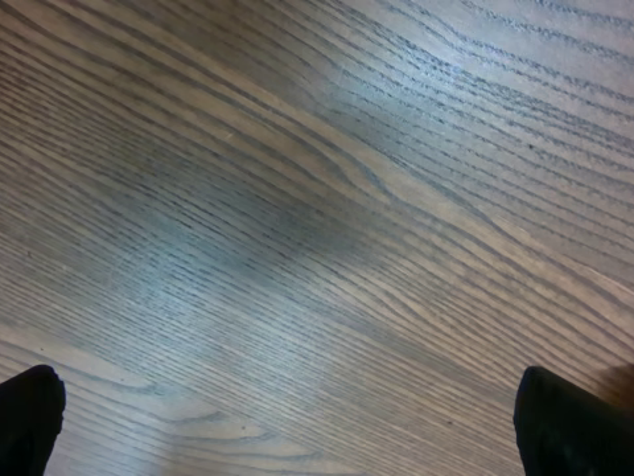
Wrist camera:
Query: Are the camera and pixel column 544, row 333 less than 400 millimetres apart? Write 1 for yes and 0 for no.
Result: 1
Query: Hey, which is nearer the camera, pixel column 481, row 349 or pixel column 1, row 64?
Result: I'd say pixel column 1, row 64.
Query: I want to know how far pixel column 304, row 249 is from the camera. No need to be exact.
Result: I'd estimate 198 millimetres.
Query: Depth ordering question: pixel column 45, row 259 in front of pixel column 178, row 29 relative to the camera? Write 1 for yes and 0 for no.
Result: 0
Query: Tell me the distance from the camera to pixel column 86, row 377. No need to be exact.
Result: I'd say 224 millimetres.
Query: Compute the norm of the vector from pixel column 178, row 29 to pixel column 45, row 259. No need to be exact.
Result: About 125 millimetres, straight-line.
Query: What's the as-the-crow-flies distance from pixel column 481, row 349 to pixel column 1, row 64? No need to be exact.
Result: It comes to 252 millimetres.
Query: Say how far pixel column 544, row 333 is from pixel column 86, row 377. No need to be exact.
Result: Somewhere around 240 millimetres.
